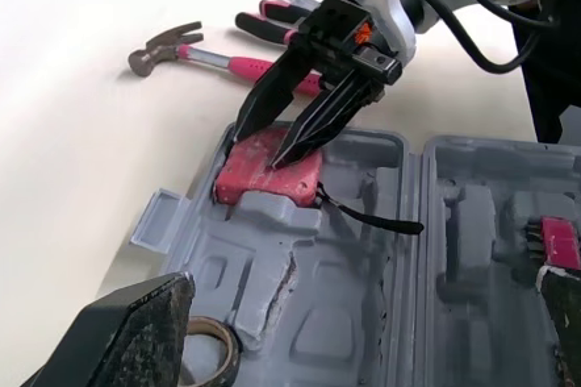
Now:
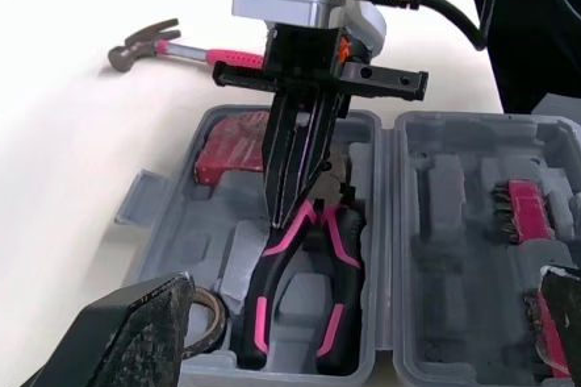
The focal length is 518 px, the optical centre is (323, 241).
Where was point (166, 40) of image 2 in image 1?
[188, 44]
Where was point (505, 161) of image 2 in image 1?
[539, 194]
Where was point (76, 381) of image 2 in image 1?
on the gripper
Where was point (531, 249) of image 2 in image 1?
hidden
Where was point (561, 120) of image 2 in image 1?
out of view
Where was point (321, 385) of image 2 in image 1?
out of view
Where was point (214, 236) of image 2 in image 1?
[231, 263]
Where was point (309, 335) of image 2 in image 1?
[325, 376]
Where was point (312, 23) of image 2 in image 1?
moved
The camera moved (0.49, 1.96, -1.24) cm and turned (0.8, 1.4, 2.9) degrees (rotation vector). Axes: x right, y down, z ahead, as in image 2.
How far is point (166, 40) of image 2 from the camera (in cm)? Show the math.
Match in image 1: (188, 44)
Lens distortion: small
With the camera's turn undone = (188, 44) rotated by (-0.8, -1.4, -2.9) degrees = (165, 58)
Disparity in y = 58 - 40 = 18 px
Pixels from centre = 58 - 241 = -183 px
Depth = (focal length · move down - pixels from centre · move ahead) / disparity = (518 · 1.96 - (-183) · (-1.24)) / 18 = (1015.28 - 226.92) / 18 = 788.36 / 18 = 43.8 cm
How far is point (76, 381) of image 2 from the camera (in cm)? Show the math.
Match in image 1: it moves with the camera, so can't triangulate
Depth ≈ 6.0 cm
